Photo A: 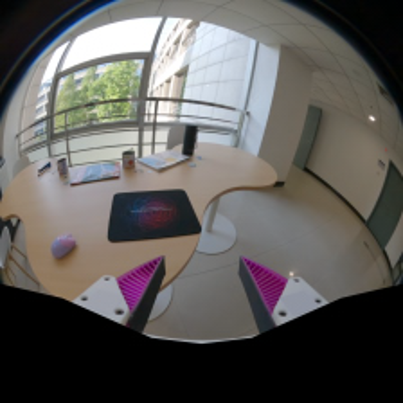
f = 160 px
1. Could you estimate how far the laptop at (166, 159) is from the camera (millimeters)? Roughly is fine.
Roughly 905 millimetres
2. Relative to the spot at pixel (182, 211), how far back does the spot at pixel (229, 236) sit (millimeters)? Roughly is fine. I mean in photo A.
Roughly 943 millimetres
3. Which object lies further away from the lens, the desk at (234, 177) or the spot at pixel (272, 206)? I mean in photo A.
The spot at pixel (272, 206)
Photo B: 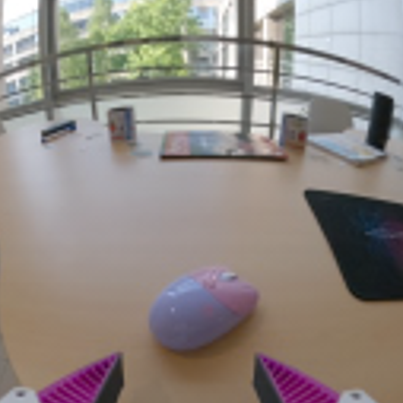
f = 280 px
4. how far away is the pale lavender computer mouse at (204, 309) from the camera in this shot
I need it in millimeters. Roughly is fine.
Roughly 202 millimetres
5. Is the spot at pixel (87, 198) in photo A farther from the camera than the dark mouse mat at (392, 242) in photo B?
Yes
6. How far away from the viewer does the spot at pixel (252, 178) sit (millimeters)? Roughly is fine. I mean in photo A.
Roughly 906 millimetres
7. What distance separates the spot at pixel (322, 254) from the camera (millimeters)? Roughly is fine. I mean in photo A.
Roughly 1414 millimetres
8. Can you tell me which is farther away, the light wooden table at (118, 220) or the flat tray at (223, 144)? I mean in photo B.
The flat tray
